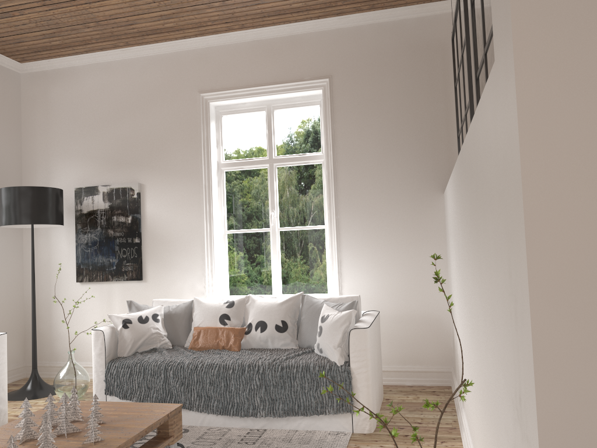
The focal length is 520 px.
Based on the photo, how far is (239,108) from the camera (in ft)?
15.9

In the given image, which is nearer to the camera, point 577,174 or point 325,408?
point 577,174

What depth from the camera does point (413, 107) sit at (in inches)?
168

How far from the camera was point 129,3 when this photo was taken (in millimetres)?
4008

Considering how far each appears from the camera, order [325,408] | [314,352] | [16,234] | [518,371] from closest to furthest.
[518,371], [325,408], [314,352], [16,234]

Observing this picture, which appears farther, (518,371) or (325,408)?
(325,408)

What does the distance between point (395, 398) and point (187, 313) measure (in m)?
1.70

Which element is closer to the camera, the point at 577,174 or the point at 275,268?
the point at 577,174

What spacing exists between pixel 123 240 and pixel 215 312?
148cm

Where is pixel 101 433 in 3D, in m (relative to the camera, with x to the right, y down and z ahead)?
(-0.90, 0.95, 2.35)

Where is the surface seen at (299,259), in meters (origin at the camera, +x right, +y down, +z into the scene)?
(0.01, 0.32, 4.67)

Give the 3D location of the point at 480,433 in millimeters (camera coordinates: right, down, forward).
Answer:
(716, 822, 2033)

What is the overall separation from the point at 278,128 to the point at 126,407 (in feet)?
9.19

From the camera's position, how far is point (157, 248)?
15.7 feet

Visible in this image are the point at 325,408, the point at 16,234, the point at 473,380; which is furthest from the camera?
the point at 16,234

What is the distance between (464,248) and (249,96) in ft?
9.47

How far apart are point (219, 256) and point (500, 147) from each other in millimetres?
3848

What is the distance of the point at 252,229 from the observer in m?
4.77

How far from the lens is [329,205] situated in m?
4.44

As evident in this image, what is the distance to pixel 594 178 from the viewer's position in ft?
2.97

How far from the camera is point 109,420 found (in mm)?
2635

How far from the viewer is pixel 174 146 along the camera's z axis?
15.7ft

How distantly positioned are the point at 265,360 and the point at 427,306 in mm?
1534
